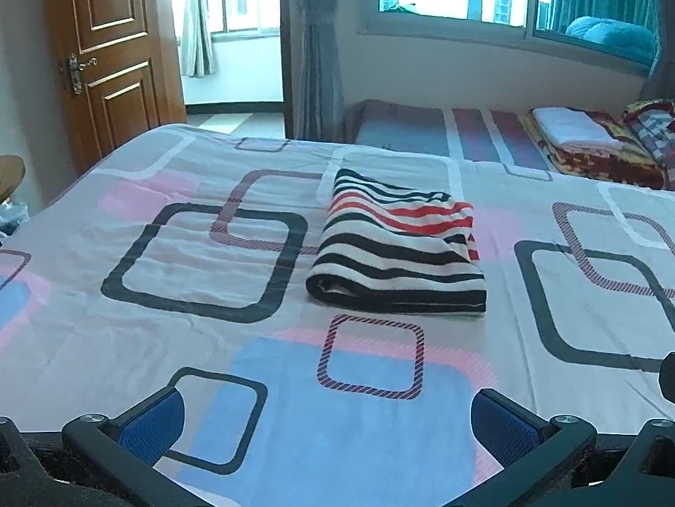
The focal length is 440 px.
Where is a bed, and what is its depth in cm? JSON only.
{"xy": [36, 351], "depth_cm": 43.2}
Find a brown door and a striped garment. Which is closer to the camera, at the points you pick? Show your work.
Brown door: pixel (106, 22), depth ~ 160.0 cm
Striped garment: pixel (399, 251), depth ~ 52.8 cm
Comparison: 52.8 < 160.0
Closer: striped garment
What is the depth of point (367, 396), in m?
0.416
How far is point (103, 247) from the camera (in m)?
0.595
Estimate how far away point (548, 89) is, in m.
1.897
